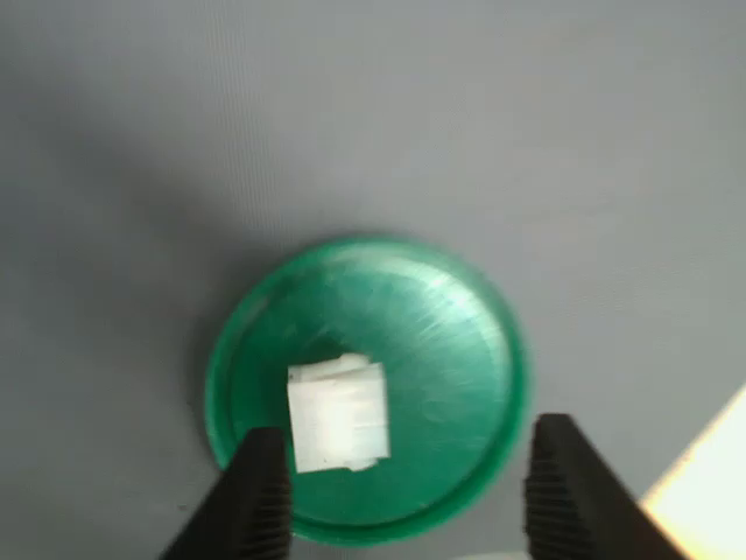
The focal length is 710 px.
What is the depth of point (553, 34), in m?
0.170
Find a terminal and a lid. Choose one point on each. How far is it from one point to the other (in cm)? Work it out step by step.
Terminal: pixel (338, 413), depth ≈ 18.3 cm
Lid: pixel (449, 334), depth ≈ 19.1 cm
Gap in the image plane ≈ 3.6 cm
Depth gap = 19.1 − 18.3 = 0.8 cm
Straight-line distance = √(gap in the image plane² + depth gap²) = √(3.6² + 0.8²) = 3.7 cm
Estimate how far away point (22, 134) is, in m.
0.159
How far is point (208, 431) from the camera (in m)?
0.186
